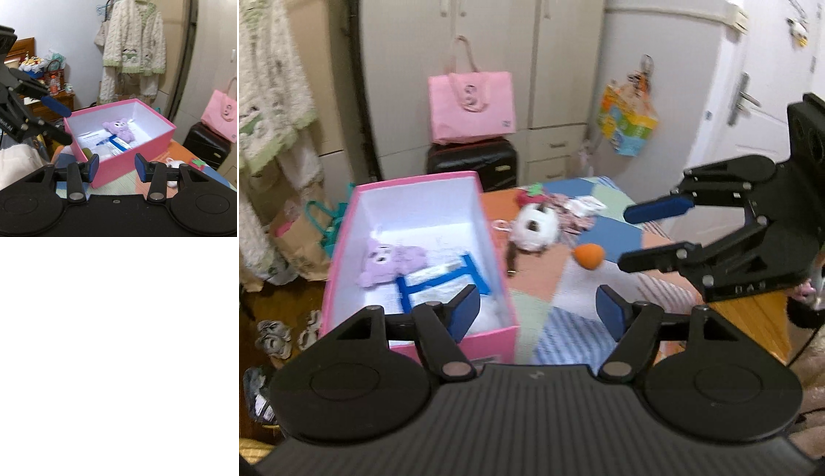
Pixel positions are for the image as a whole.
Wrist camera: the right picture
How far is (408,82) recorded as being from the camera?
0.838 metres

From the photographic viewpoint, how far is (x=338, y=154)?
3.126 ft

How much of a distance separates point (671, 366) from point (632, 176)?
3.945ft

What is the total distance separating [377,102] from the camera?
32.41 inches

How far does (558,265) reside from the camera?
0.440 m

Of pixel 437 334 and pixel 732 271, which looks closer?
pixel 437 334

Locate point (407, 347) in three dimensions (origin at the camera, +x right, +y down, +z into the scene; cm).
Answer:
(-11.1, 10.6, 20.3)

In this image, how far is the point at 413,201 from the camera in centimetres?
42.4

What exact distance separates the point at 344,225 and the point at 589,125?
1312 millimetres

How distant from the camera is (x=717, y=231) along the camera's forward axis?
1.257m

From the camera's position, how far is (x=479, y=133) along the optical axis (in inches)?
37.86

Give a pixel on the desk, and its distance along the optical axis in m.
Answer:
(558,293), 0.398 m

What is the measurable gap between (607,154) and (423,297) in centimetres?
117.8

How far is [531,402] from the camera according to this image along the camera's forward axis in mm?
49

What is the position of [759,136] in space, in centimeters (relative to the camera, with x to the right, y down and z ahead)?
(100.6, -40.5, 86.4)

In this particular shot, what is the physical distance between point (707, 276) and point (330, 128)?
1.287 meters

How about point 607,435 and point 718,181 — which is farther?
point 718,181

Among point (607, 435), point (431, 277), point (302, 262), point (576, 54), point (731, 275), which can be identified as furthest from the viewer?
point (576, 54)
